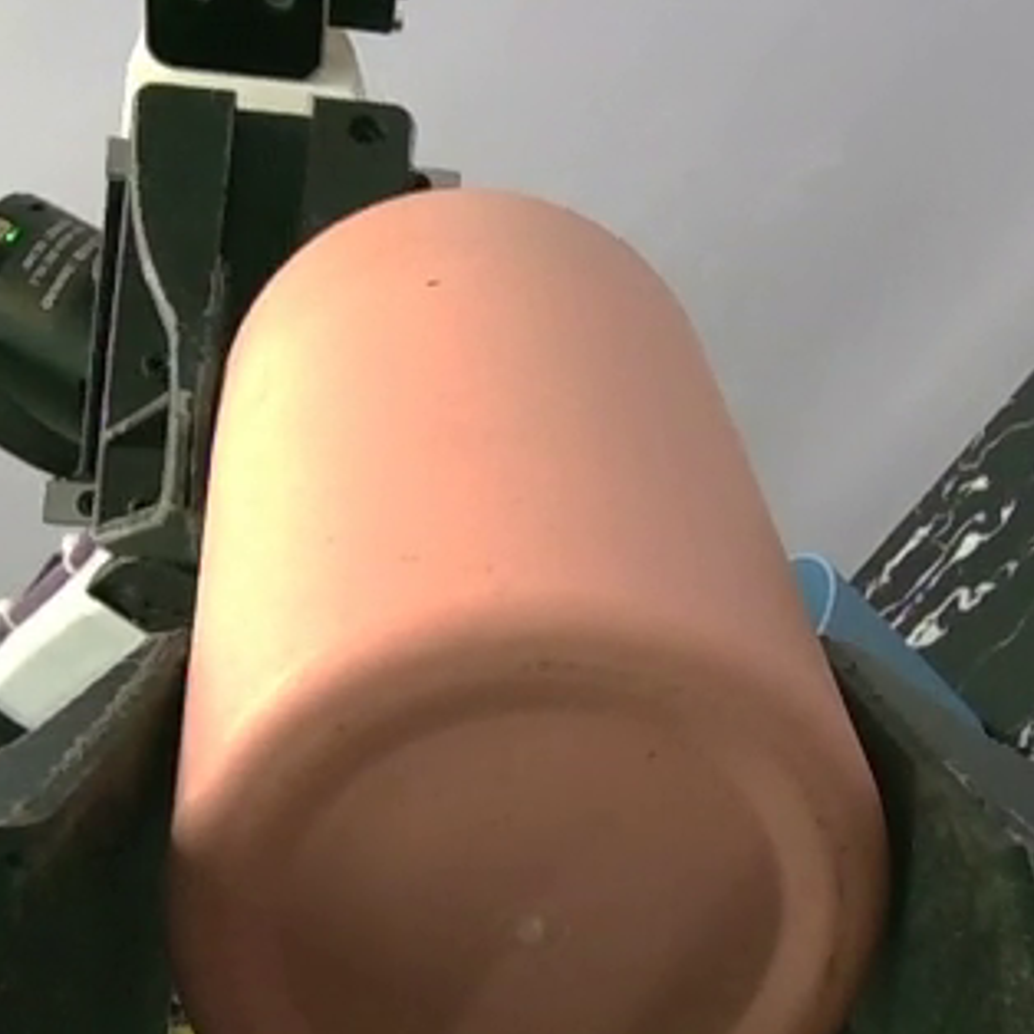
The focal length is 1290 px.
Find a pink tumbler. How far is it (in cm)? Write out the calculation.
Location: (531, 861)
Edges: (192, 666), (851, 729)
Size in pixels = √((851 − 192)² + (729 − 666)²) = 662 px
Actual size ≈ 5.6 cm
Depth = focal length × actual size / size in pixels = 1290 × 5.6 / 662 = 10.9 cm
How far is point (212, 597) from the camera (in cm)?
12.0
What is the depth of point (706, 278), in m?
0.833
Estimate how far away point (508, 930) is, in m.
0.104
